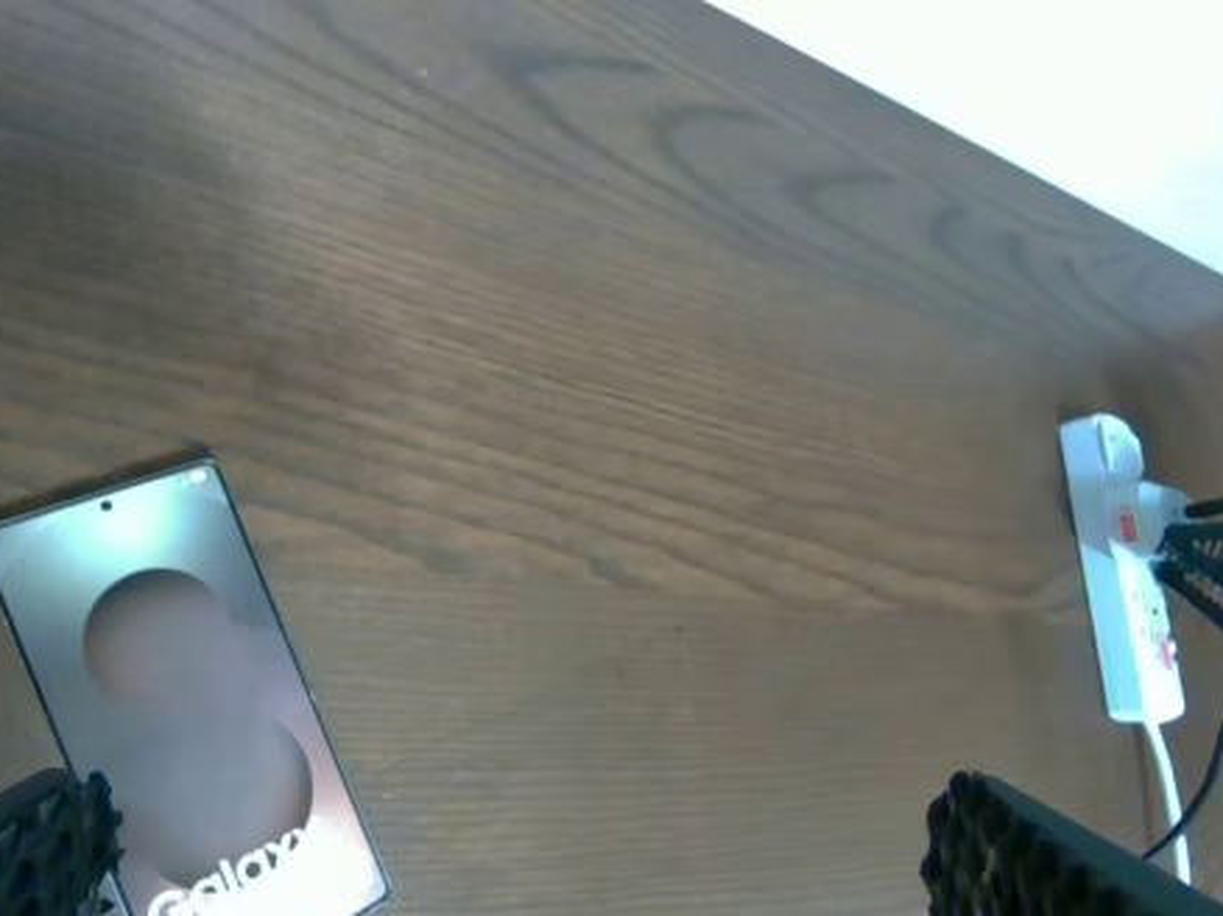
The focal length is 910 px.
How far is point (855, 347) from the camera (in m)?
0.532
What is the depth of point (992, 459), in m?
0.584
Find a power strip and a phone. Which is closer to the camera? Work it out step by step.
Power strip: pixel (1126, 506), depth ~ 58.7 cm
Phone: pixel (121, 568), depth ~ 28.7 cm
Comparison: 28.7 < 58.7
Answer: phone
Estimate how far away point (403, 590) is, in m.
0.347
